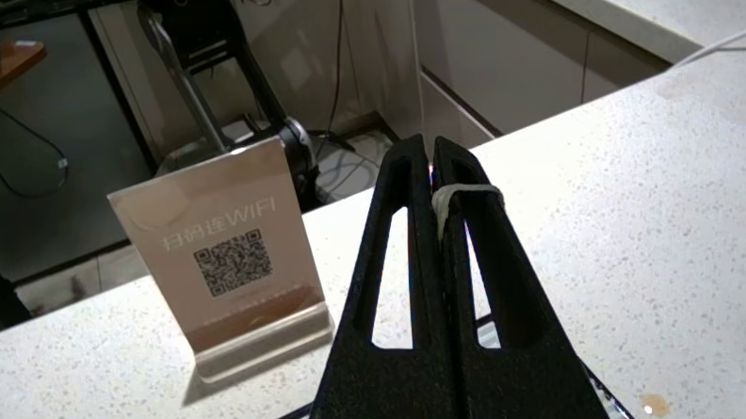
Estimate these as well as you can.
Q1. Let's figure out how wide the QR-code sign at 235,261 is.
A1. roughly 44 mm

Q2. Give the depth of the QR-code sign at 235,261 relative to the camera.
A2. roughly 405 mm

